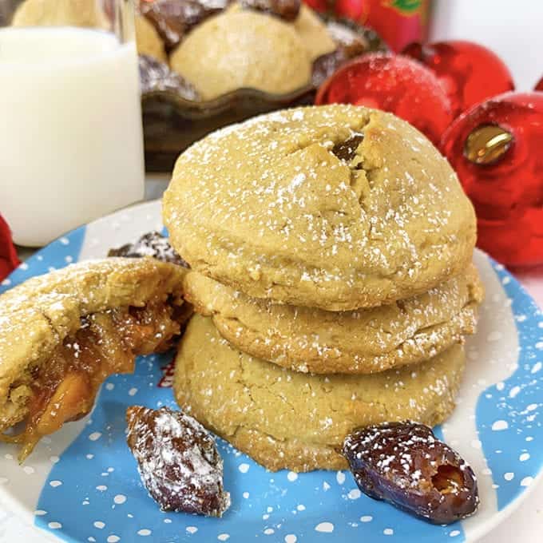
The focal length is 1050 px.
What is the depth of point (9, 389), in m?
0.310
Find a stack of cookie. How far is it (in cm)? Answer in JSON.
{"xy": [320, 281], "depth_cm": 30.1}
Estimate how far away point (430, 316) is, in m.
0.328
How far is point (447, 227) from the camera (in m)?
0.319
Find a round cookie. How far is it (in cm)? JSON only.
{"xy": [319, 208], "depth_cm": 30.7}
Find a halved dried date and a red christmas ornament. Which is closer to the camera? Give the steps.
Halved dried date: pixel (412, 471), depth ~ 29.3 cm
Red christmas ornament: pixel (392, 90), depth ~ 43.3 cm
Comparison: 29.3 < 43.3
Closer to the camera: halved dried date
